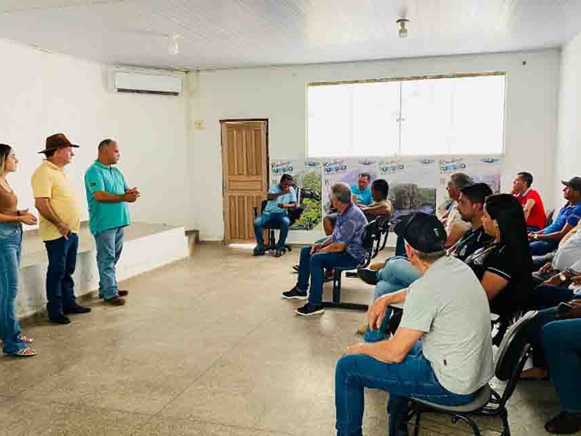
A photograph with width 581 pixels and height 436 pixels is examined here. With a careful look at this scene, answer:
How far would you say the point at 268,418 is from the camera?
274cm

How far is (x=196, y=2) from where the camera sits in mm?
4778

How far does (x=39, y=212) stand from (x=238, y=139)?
4700mm

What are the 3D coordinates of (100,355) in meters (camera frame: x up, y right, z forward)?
(-0.99, -1.38, 3.69)

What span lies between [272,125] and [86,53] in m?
2.91

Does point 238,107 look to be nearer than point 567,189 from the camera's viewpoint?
No

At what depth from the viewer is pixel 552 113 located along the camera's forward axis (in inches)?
283

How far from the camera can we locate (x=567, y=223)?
15.1 feet

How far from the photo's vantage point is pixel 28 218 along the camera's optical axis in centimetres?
356

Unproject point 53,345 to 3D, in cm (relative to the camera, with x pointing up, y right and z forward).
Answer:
(-97, -181, 389)

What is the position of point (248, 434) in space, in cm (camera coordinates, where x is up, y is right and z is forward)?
(-110, -21, 259)

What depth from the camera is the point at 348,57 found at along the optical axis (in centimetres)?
748

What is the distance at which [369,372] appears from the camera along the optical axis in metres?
2.11

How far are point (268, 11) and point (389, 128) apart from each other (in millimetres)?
3379

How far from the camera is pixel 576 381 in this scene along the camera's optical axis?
2.47 metres

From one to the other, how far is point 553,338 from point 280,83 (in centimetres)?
649

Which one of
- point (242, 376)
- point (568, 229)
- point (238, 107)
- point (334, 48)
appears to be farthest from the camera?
point (238, 107)

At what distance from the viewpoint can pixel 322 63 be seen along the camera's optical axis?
7955 mm

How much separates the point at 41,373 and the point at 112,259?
1.71 meters

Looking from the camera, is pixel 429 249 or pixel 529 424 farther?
pixel 529 424

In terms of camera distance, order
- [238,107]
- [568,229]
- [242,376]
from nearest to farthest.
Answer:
1. [242,376]
2. [568,229]
3. [238,107]

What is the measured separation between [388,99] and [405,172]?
1176 mm

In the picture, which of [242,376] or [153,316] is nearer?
[242,376]
